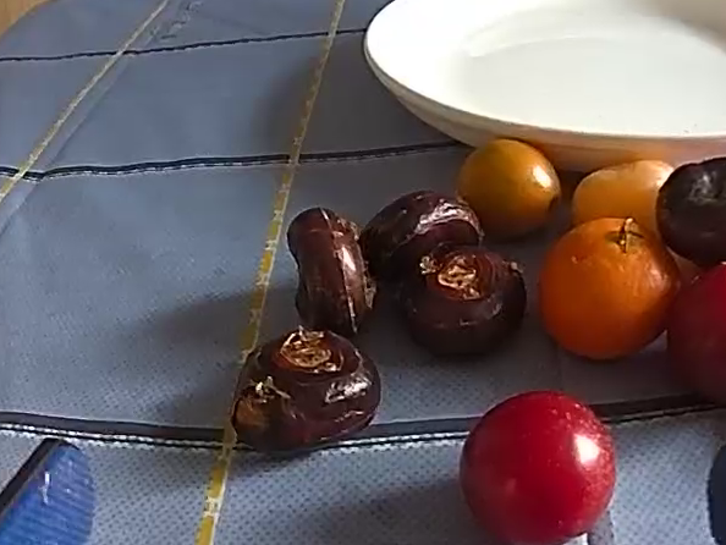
Query: Find the depth of the orange @ x=609, y=279. Round it.
Result: ~9 inches
Query: Before I pick it up, is the orange @ x=609, y=279 wider than 2.8 inches? Reply YES or NO.
Result: NO
Query: Tell me which of the white plate and the red fruit @ x=534, y=472 is more distant from the lens.
Result: the white plate
